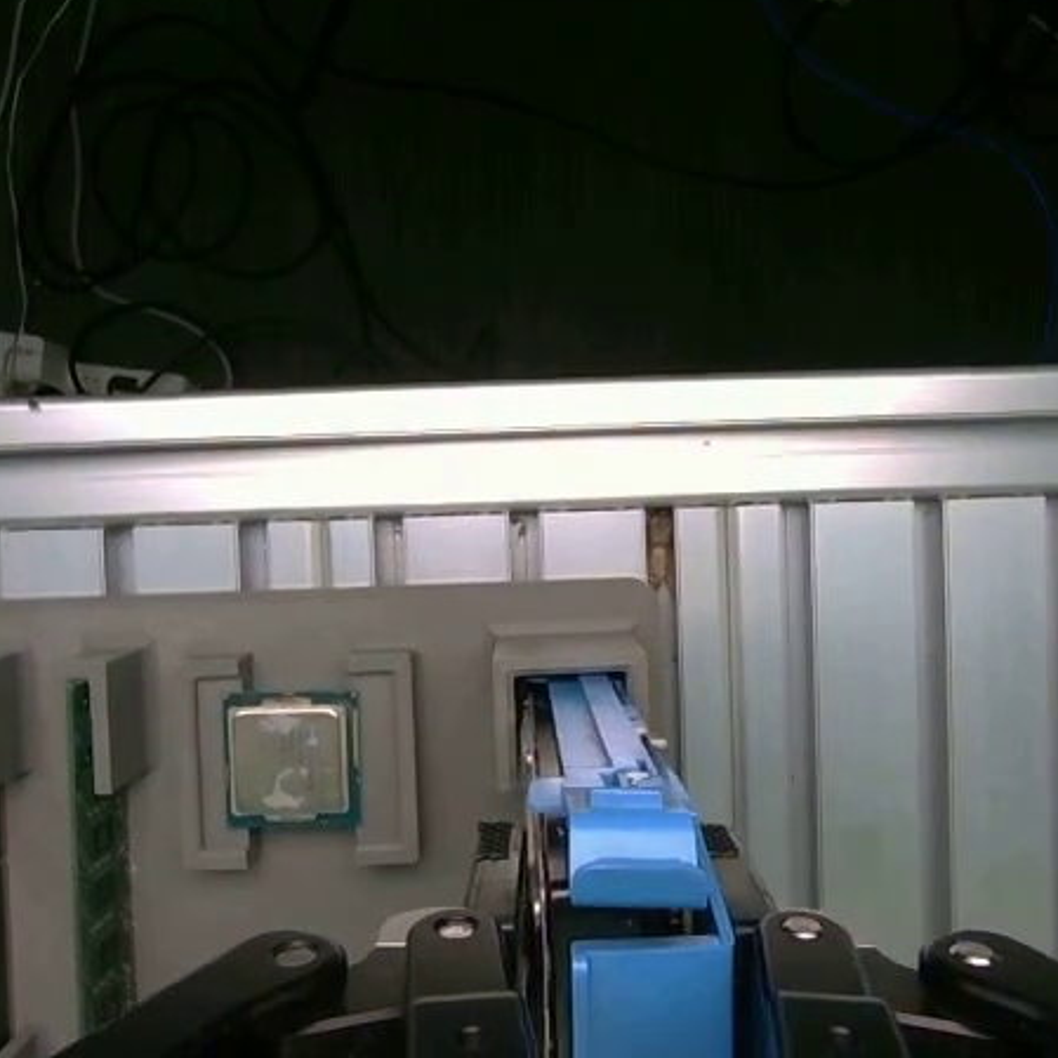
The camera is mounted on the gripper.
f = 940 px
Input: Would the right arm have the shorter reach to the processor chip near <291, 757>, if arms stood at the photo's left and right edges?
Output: No
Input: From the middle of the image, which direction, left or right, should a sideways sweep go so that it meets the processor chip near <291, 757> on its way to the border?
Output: Left
